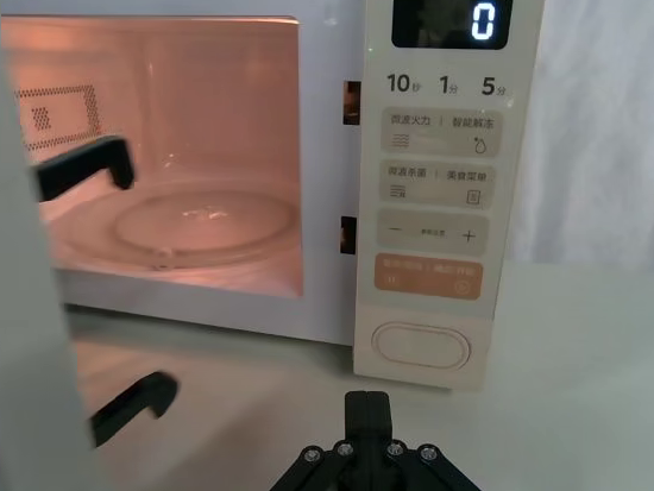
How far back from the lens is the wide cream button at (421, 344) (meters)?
roughly 0.276 m
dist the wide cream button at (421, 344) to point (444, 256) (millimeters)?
roughly 59 mm
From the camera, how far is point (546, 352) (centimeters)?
roughly 34.3 cm
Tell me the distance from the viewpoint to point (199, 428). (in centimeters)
roughly 27.4 cm
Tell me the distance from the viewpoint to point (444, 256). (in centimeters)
roughly 25.1 cm
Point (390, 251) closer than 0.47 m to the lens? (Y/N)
Y
